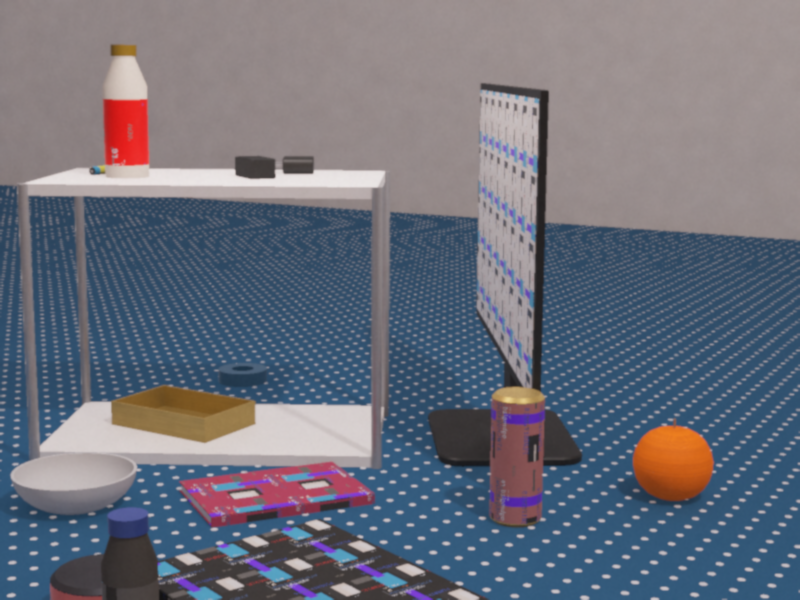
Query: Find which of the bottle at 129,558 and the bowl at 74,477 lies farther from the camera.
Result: bowl
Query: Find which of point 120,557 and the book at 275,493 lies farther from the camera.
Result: book at 275,493
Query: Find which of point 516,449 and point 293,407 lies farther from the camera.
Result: point 293,407
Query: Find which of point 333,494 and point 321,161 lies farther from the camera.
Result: point 321,161
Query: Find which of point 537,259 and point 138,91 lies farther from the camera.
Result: point 138,91
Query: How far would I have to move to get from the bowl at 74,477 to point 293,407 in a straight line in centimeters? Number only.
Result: 37
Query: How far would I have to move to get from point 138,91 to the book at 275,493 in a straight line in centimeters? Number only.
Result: 50
